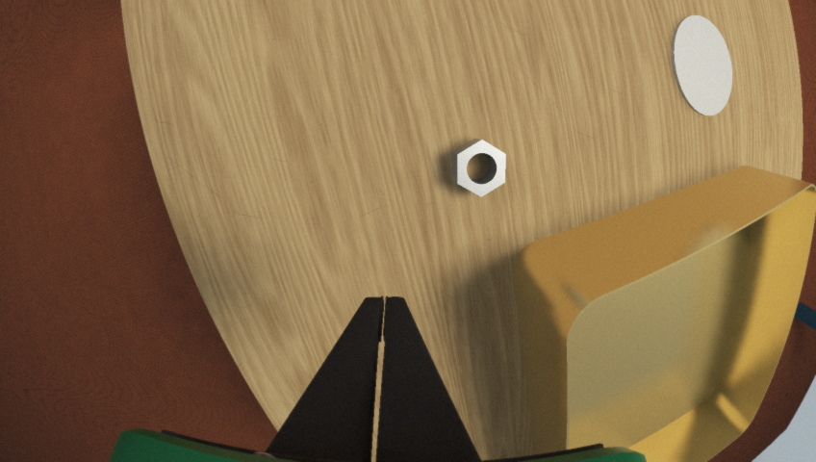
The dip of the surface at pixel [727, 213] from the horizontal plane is 90 deg.
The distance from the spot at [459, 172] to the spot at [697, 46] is 259 millimetres.
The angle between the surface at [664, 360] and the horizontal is 0 deg.
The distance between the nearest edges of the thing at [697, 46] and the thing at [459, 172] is 185 millimetres.
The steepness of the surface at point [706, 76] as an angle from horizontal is 0 deg.
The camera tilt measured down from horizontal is 71 deg.
